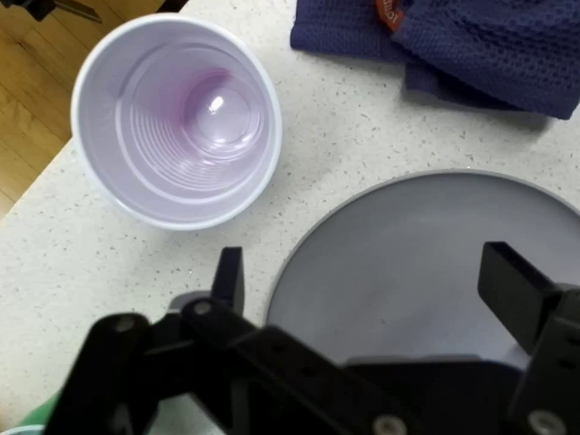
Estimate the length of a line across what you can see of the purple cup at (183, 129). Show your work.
Actual span ≈ 9.1 cm
Endpoints: (109, 34), (245, 208)
Span in the image = √((245 - 109)² + (208 - 34)²) = 221 px
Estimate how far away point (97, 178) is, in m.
0.198
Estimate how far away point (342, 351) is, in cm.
34.2
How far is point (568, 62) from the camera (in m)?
0.246
